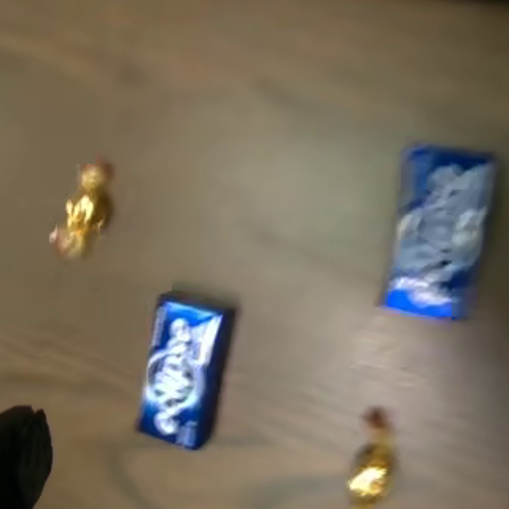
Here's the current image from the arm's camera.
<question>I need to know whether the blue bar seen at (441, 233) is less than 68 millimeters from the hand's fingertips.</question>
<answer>Nope.</answer>
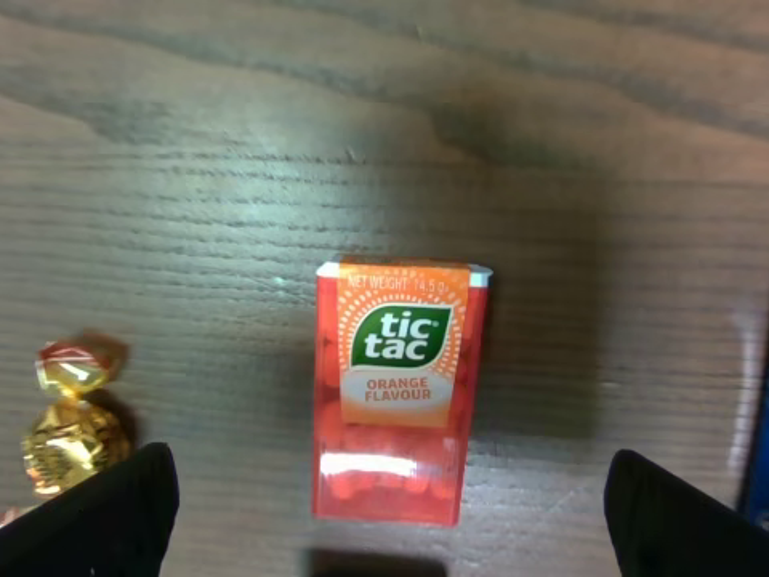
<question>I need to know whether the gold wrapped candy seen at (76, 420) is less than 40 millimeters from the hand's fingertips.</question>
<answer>Nope.</answer>
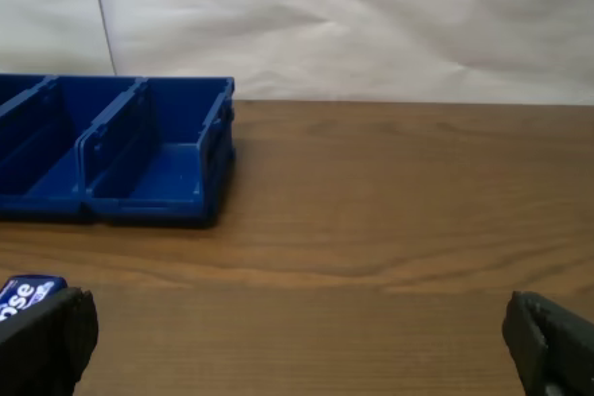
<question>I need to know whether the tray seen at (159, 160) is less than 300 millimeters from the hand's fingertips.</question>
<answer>Nope.</answer>
